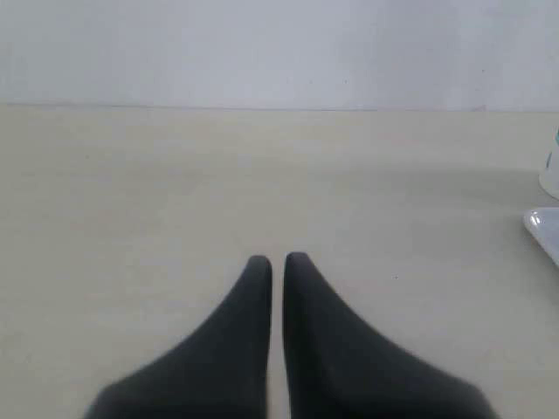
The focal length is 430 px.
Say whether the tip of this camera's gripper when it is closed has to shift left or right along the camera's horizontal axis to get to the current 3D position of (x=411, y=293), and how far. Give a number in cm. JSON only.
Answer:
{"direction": "right", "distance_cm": 10.8}

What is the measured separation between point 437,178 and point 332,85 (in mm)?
226

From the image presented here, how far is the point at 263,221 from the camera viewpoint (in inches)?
16.91

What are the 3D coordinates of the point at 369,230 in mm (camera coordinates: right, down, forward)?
(89, 40, 420)

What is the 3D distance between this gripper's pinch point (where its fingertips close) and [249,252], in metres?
0.273

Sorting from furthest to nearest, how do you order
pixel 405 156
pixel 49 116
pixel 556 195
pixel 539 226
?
1. pixel 49 116
2. pixel 405 156
3. pixel 556 195
4. pixel 539 226

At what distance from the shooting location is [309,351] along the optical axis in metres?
0.071

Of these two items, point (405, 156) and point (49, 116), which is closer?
point (405, 156)

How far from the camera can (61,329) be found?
0.316 m

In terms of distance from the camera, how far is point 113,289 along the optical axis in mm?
350

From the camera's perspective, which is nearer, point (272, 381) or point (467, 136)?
point (272, 381)

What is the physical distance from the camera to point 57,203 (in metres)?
0.447

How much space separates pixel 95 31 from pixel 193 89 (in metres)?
0.148

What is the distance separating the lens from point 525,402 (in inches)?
10.92

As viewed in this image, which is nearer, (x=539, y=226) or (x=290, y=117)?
(x=539, y=226)

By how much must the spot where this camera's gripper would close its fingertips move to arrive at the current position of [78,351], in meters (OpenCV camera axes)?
(-0.140, 0.080, 0.182)

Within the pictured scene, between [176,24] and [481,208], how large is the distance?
1.469 ft

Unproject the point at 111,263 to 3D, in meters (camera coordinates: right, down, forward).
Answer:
(-0.144, 0.063, 0.375)

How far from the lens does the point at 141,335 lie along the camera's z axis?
1.029 ft

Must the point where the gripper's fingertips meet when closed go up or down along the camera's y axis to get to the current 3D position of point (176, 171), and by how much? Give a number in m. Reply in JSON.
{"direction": "up", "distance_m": 0.054}

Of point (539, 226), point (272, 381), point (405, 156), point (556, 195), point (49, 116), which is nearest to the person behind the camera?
point (272, 381)

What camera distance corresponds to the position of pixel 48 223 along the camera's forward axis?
1.380ft

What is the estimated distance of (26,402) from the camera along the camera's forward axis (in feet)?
0.884

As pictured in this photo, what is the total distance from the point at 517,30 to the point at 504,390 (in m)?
0.515

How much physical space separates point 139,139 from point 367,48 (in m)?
0.341

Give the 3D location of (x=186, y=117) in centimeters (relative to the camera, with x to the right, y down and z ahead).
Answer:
(-13.5, -10.8, 63.8)

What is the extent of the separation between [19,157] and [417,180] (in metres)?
0.475
